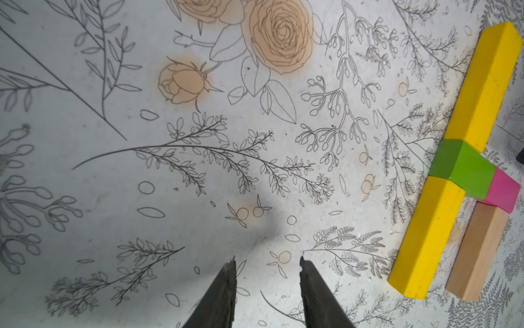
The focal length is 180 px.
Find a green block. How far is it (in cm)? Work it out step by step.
Pixel: (459, 164)
Endpoints: (455, 183), (474, 149)
Size in pixels = sqrt((474 - 455)^2 + (183 - 149)^2) = 39 px
Actual size: about 3.2 cm
Depth = focal length * actual size / size in pixels = 180 * 3.2 / 39 = 14.8 cm
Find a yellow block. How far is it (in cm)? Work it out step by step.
Pixel: (443, 195)
Endpoints: (404, 295), (448, 180)
Size in pixels = sqrt((448 - 404)^2 + (295 - 180)^2) = 123 px
Actual size: about 8.9 cm
Depth = focal length * actual size / size in pixels = 180 * 8.9 / 123 = 13.0 cm
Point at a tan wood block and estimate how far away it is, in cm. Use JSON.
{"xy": [470, 285], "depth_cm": 17.6}
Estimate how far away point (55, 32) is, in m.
0.067
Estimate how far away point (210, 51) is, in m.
0.085
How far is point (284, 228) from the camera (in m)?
0.112
